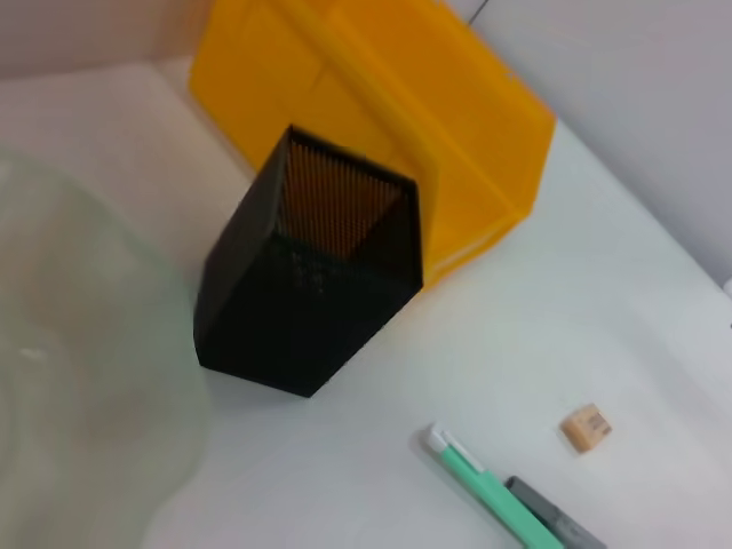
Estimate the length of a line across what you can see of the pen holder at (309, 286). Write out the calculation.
True span ≈ 12.9 cm
Opposite edges: (263, 385), (365, 160)
Span in pixels = √((365 - 263)² + (385 - 160)²) = 247 px
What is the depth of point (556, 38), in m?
0.760
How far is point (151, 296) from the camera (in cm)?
32.8
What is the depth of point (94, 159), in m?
0.415
